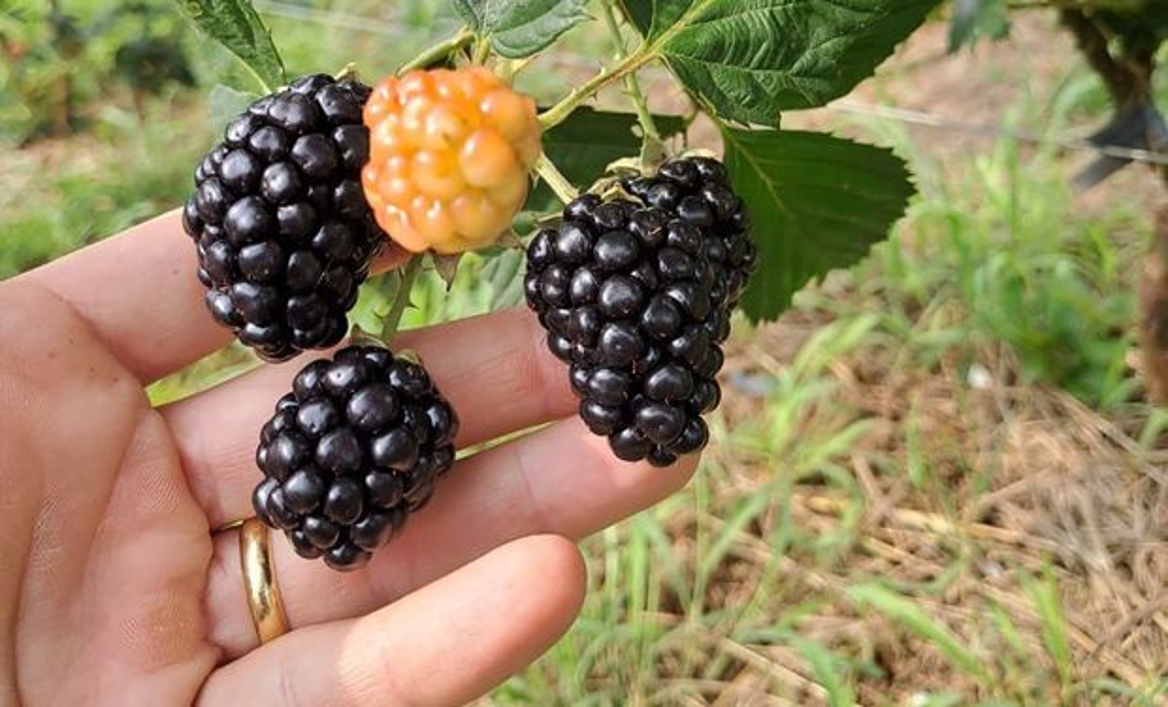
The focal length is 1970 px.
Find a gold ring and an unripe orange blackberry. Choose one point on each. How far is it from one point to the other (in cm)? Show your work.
Gold ring: at (260, 581), depth ≈ 32.1 cm
Unripe orange blackberry: at (449, 157), depth ≈ 24.7 cm
Offset in the image plane ≈ 7.1 cm
Depth offset = 32.1 - 24.7 = 7.4 cm
Distance = √(offset in the image plane² + depth offset²) = √(7.1² + 7.4²) = 10.3 cm
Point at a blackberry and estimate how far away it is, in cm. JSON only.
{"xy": [645, 302], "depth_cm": 25.6}
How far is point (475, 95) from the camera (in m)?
0.250
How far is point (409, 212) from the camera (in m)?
0.251
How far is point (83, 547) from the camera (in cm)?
31.4
